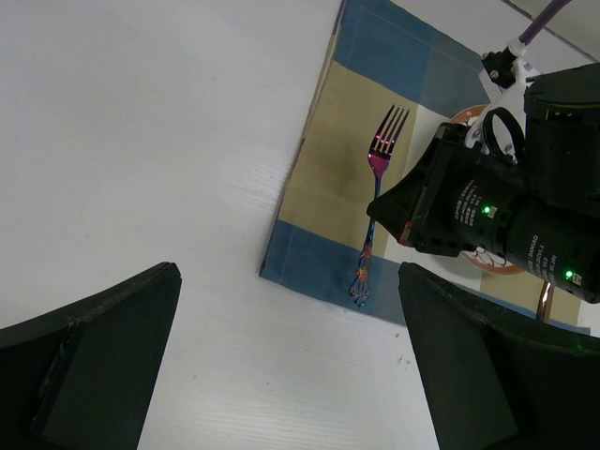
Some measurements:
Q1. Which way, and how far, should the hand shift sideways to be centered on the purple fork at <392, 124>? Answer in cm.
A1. right: 11.1

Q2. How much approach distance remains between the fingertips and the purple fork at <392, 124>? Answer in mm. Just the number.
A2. 280

